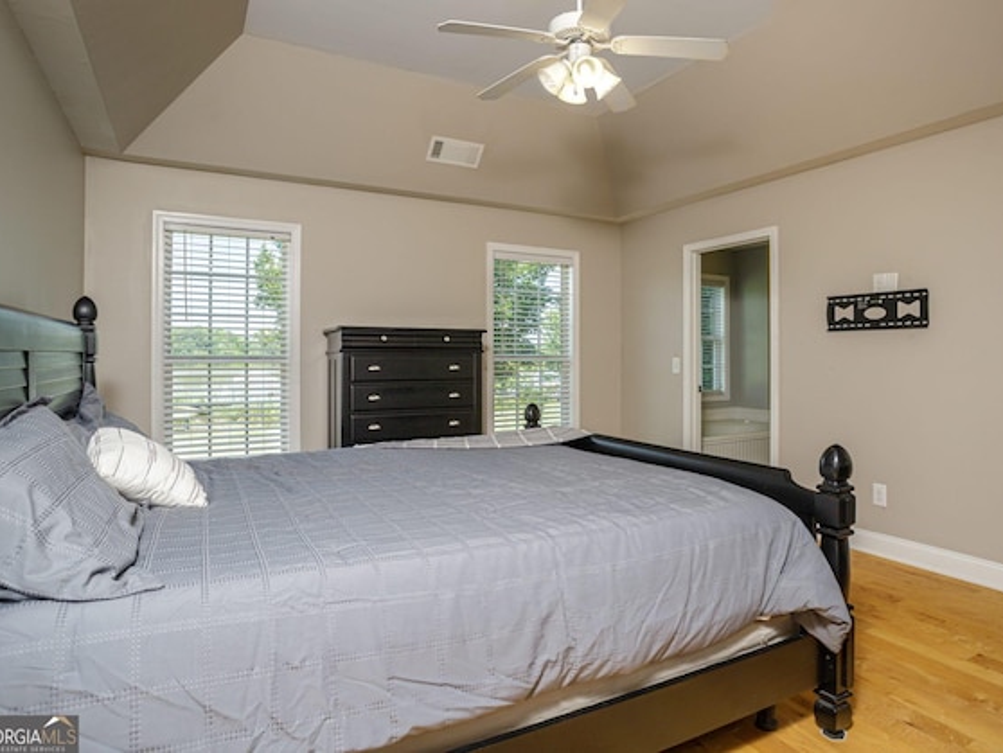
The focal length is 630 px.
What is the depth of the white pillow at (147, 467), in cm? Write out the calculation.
Edges: (89, 440), (207, 505)
True size ~ 38.5 cm
Size in the image = sqrt((207 - 89)**2 + (505 - 440)**2) = 135 px
Distance = focal length * true size / size in the image = 630 * 38.5 / 135 = 179.7 cm
